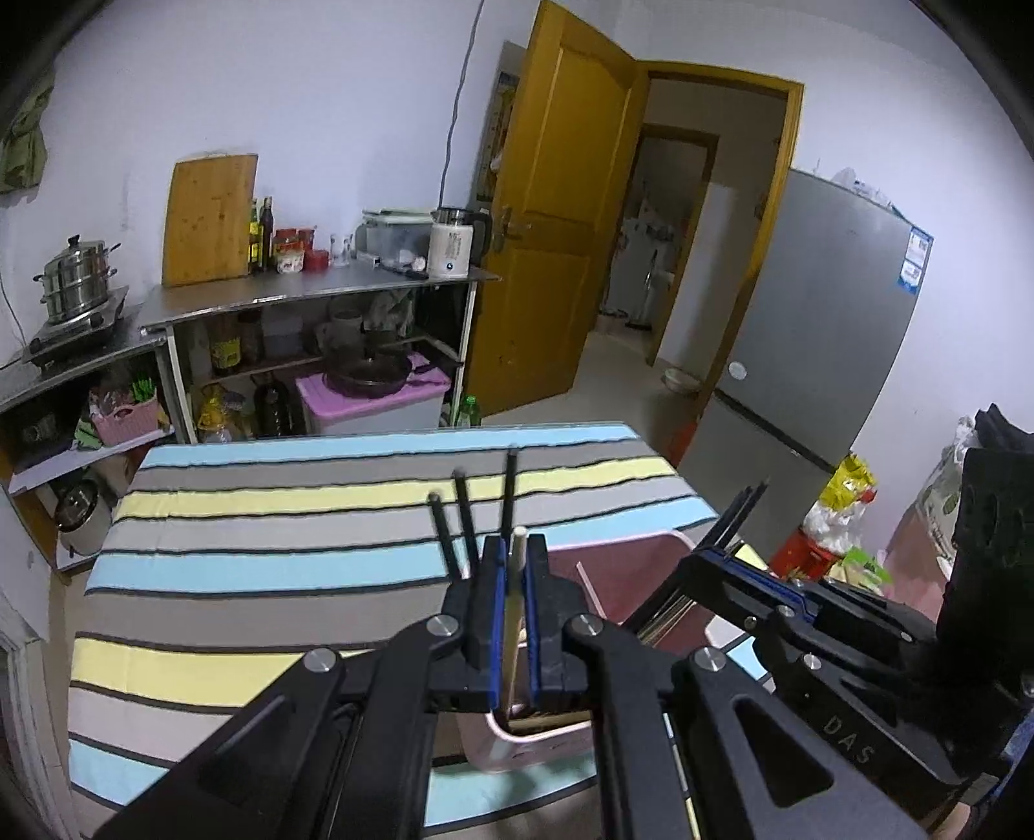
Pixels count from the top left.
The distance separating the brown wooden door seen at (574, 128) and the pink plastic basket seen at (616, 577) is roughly 1726 mm.
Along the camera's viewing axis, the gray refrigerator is 807 mm out.
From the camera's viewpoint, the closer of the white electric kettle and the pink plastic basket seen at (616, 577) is the pink plastic basket.
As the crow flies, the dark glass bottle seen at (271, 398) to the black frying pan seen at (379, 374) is 441 mm.
